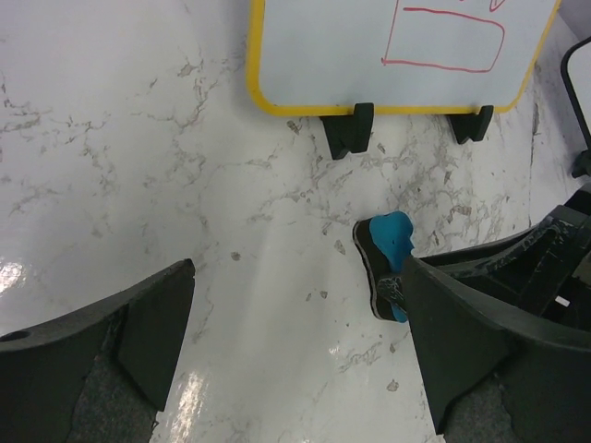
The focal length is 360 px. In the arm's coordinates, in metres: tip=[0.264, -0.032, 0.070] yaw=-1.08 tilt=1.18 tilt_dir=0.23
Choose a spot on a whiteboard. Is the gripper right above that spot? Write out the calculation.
Whiteboard: at (325, 55)
Where the gripper would land: (237, 278)
Offset right in the picture ≈ 0.026 m
Offset up in the picture ≈ 0.121 m
Picture right, in the arm's axes = (cos(yaw), sin(yaw)) = (cos(-1.08), sin(-1.08)) = (0.471, -0.882)
Picture up, in the arm's axes = (-sin(yaw), cos(yaw)) = (0.882, 0.471)
Move = offset right × picture right + offset up × picture up = 0.026 × (0.471, -0.882) + 0.121 × (0.882, 0.471) = (0.119, 0.034) m
Target = tip + move = (0.264, -0.032) + (0.119, 0.034) = (0.383, 0.002) m
Length of the move = √(0.119² + 0.034²) = 0.124 m
Lined up (within 0.02 m)? 0.124 ≥ 0.02, so no
